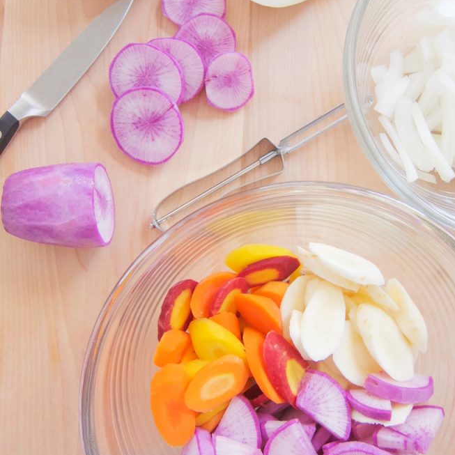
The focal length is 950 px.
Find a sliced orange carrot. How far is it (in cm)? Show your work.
Position in the image: (259, 363)
Endpoints: (247, 327), (275, 403)
Apparent span = sqrt((275 - 247)^2 + (403 - 327)^2) = 81 px
Actual span: about 3.8 cm
Depth = focal length * actual span / apparent span = 950 * 3.8 / 81 = 44.6 cm
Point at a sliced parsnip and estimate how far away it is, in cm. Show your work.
Position in the image: (408, 315)
Endpoints: (391, 279), (424, 352)
Apparent span = sqrt((424 - 391)^2 + (352 - 279)^2) = 80 px
Actual span: about 3.9 cm
Depth = focal length * actual span / apparent span = 950 * 3.9 / 80 = 46.3 cm
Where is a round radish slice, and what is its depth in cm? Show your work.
Position in the image: (147, 126)
Endpoints: (124, 93), (170, 157)
Apparent span = sqrt((170 - 124)^2 + (157 - 93)^2) = 79 px
Actual span: about 4.2 cm
Depth = focal length * actual span / apparent span = 950 * 4.2 / 79 = 50.5 cm
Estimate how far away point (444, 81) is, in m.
0.48
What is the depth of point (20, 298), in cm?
51.5
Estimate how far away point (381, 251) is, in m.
0.50
